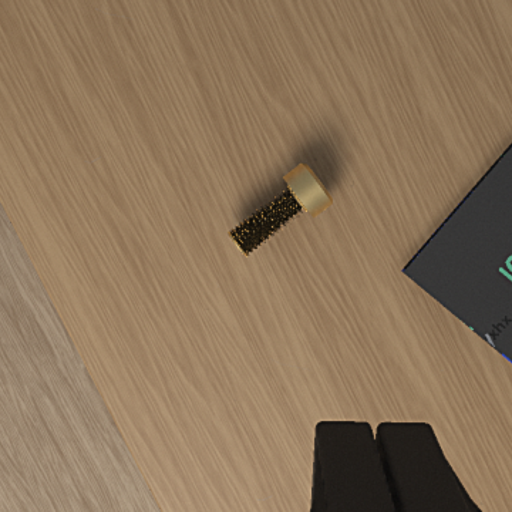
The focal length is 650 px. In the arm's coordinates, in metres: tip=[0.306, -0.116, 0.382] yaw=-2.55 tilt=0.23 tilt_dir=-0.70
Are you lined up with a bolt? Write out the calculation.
Bolt: pixel (283, 208)
Spot straight below the gripper: (318, 273)
Offset right in the image: about -0.022 m
Offset up in the image: about 0.040 m
Image right, in the arm's axes = (cos(yaw), sin(yaw)) = (cos(-2.55), sin(-2.55)) = (-0.830, -0.558)
Image up, in the arm's axes = (-sin(yaw), cos(yaw)) = (0.558, -0.830)
Move = offset right * image right + offset up * image up = -0.022 * (-0.830, -0.558) + 0.040 * (0.558, -0.830) = (0.041, -0.021) m
New position = tip + move = (0.306, -0.116) + (0.041, -0.021) = (0.347, -0.137) m
Distance to move = sqrt(0.041^2 + (-0.021)^2) = 0.046 m
Lined up (within 0.02 m)? 0.046 >= 0.02, so no
